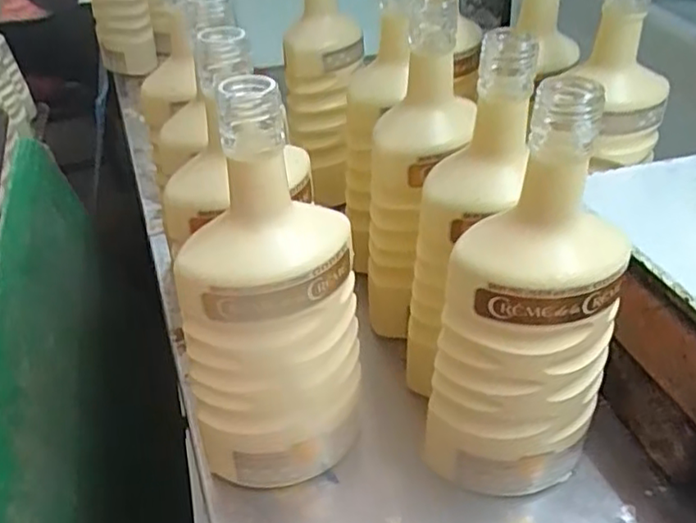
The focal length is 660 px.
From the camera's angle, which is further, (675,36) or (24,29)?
(24,29)

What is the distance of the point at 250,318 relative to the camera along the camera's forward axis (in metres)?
0.352

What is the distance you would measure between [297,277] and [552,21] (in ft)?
1.130

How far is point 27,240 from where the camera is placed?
674 millimetres

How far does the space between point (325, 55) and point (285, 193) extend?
0.278 m

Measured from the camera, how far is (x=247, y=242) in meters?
0.342

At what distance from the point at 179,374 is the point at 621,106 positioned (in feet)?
1.280

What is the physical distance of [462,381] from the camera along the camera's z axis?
0.384 meters

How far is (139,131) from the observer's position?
2.691 feet

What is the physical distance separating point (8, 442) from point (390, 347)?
1.067ft

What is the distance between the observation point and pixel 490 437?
0.387 meters

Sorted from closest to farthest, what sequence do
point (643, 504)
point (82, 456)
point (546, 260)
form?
1. point (546, 260)
2. point (643, 504)
3. point (82, 456)

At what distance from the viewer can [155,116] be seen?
497mm

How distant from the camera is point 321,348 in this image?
0.378 meters

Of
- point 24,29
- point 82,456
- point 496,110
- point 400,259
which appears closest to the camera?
point 496,110

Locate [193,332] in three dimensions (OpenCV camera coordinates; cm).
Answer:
(-8.5, 3.9, 36.1)

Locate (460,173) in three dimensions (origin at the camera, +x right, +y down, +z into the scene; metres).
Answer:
(0.069, -0.054, 0.403)

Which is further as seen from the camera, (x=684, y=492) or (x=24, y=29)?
(x=24, y=29)

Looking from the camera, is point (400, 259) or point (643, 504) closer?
point (643, 504)

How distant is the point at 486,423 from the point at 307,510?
5.13 inches

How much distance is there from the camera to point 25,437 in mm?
573

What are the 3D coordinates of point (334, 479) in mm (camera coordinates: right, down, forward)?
(-9, 146, 438)

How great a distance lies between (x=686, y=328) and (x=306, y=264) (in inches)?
8.99
